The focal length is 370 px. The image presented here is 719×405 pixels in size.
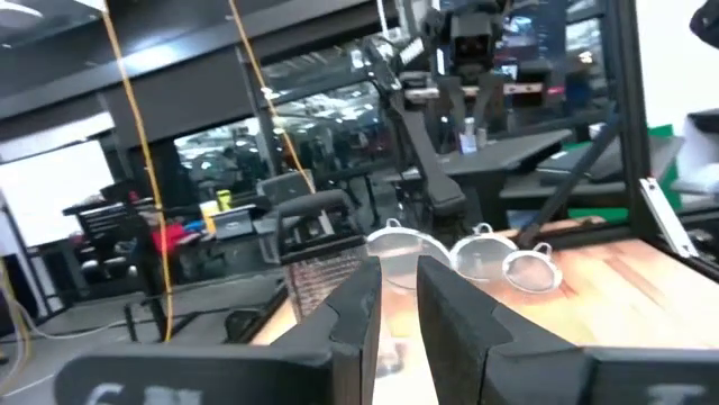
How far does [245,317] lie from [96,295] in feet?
16.259

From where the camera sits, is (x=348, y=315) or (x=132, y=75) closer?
(x=348, y=315)

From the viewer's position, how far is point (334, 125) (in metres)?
3.779

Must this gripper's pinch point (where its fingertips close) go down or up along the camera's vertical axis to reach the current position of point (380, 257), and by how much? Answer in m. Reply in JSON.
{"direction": "down", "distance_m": 0.078}

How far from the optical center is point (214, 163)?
3.960m

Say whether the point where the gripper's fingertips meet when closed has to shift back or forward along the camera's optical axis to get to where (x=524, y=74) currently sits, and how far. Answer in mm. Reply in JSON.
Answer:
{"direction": "forward", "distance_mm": 335}

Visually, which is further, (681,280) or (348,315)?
(681,280)

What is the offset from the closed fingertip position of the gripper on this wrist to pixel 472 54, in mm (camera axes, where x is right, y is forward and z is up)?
(128, 345, 209)

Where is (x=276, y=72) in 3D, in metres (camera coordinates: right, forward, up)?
(-0.882, 3.727, 1.369)

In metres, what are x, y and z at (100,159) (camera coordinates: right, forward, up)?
(-2.852, 3.915, 0.508)

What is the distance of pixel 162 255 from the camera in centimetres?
240.4

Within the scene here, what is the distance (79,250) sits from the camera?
2.507 meters

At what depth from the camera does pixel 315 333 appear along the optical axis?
2.43 inches

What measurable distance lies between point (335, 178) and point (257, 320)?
321.5 centimetres

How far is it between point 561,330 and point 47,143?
5.281m

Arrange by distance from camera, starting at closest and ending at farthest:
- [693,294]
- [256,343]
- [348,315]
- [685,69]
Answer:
[348,315], [693,294], [256,343], [685,69]

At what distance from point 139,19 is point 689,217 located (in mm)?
4579

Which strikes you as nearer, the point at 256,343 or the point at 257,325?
the point at 256,343

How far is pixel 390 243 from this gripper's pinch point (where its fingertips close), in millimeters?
612

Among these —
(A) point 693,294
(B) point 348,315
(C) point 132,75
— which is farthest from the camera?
(C) point 132,75

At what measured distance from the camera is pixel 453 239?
2.458 feet

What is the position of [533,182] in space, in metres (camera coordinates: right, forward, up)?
(0.482, 1.026, 0.065)

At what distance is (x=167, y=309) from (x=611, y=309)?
3490 millimetres

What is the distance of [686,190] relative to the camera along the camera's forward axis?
103.9cm

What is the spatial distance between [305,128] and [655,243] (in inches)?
136.29

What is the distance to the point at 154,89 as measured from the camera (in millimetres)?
3845

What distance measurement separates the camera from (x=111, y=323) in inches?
148.92
